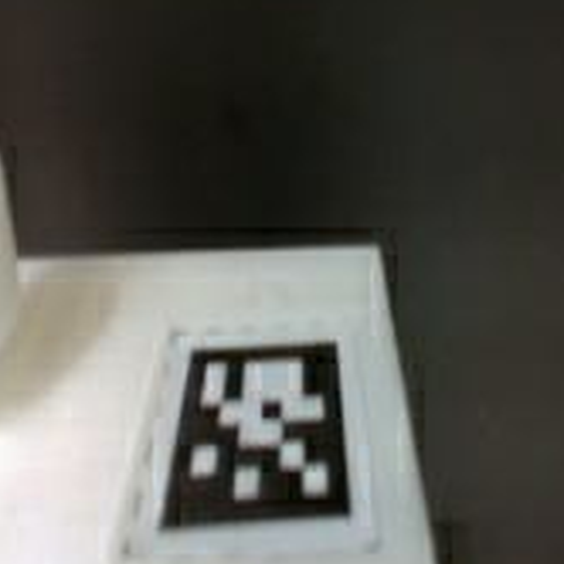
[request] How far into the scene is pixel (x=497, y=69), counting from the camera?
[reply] About 11.9 centimetres
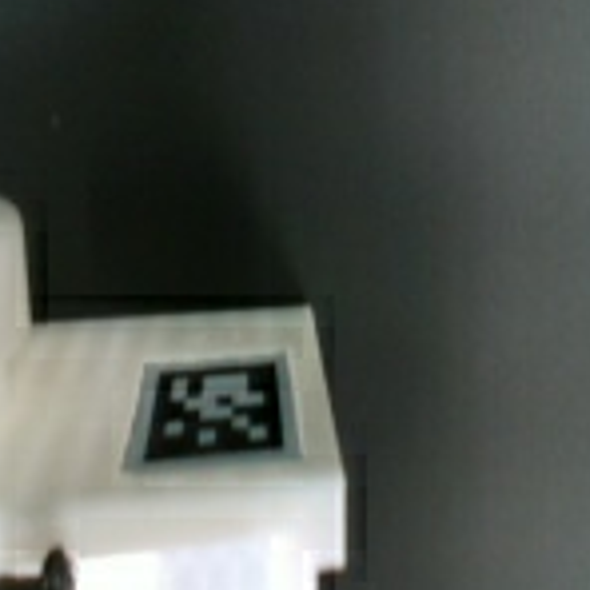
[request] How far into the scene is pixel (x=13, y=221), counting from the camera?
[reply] About 9.8 centimetres
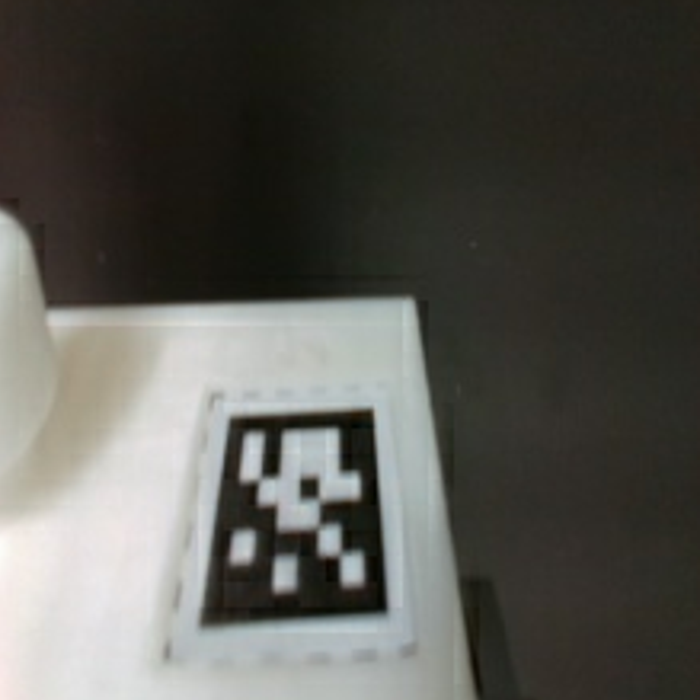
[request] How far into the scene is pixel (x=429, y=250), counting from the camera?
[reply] About 14.0 centimetres
